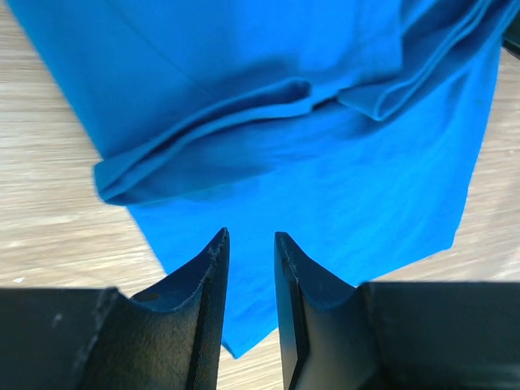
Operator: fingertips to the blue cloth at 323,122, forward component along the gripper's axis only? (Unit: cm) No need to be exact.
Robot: 6 cm
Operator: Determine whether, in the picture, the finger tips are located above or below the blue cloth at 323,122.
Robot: below
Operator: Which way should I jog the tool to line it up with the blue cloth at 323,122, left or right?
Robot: right
